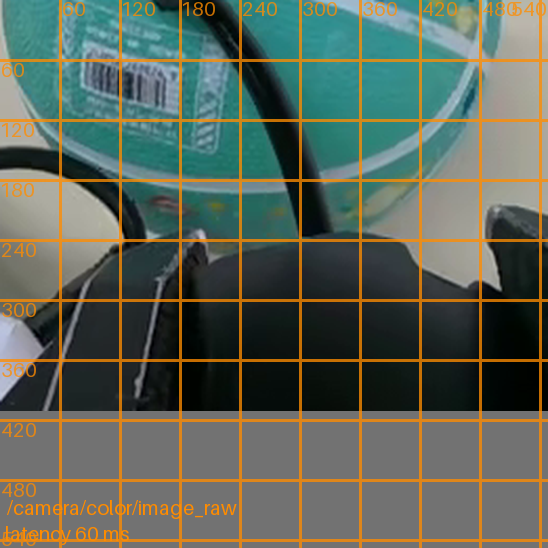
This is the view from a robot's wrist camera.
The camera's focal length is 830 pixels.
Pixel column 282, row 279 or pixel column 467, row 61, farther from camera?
pixel column 467, row 61

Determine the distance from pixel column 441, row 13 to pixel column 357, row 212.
I get 6.7 cm.

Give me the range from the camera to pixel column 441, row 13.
That's 23.6 cm.

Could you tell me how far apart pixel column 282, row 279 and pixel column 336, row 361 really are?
Approximately 1.2 cm.

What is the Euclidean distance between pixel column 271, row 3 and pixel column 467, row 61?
It comes to 6.8 cm.

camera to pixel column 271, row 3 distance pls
About 21.7 cm.

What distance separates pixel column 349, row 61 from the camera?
Approximately 22.5 cm.

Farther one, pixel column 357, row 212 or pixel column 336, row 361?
Pixel column 357, row 212 lies farther out.

